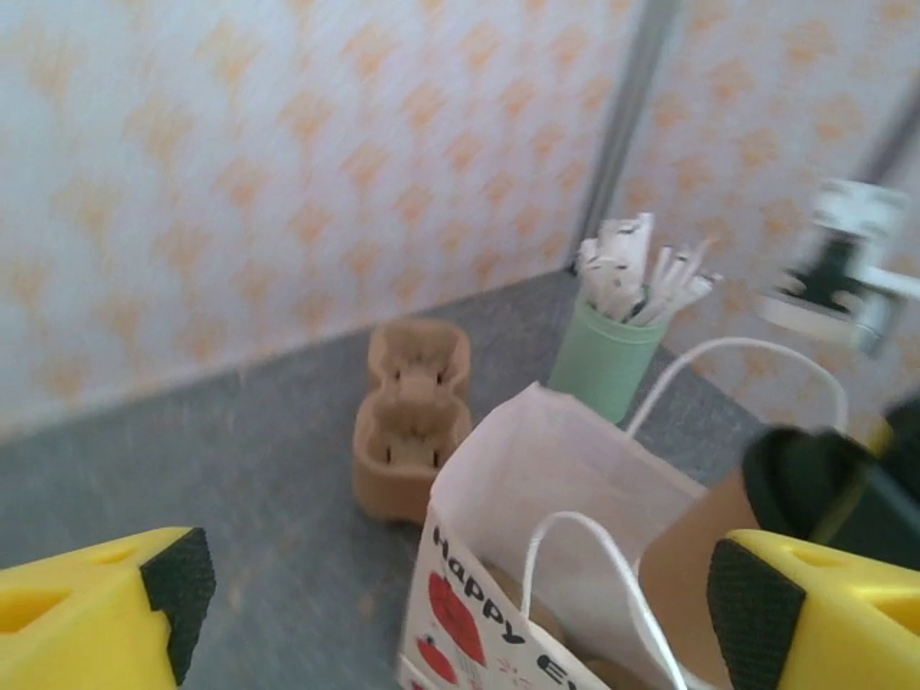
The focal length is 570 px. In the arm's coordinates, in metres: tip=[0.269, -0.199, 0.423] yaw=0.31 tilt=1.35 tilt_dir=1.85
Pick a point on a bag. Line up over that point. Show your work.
Bag: at (546, 489)
Where the gripper would land: below the image
Error right in the image ≈ 0.091 m
Error up in the image ≈ 0.195 m
Image right, in the arm's axes = (cos(yaw), sin(yaw)) = (cos(0.31), sin(0.31)) = (0.952, 0.305)
Image up, in the arm's axes = (-sin(yaw), cos(yaw)) = (-0.305, 0.952)
Move = error right * image right + error up * image up = 0.091 * (0.952, 0.305) + 0.195 * (-0.305, 0.952) = (0.027, 0.213) m
Goal = tip + move = (0.269, -0.199) + (0.027, 0.213) = (0.296, 0.014) m
Distance to move = sqrt(0.027^2 + 0.213^2) = 0.215 m
Lined up before the move (within 0.02 m)? 0.215 >= 0.02, so no
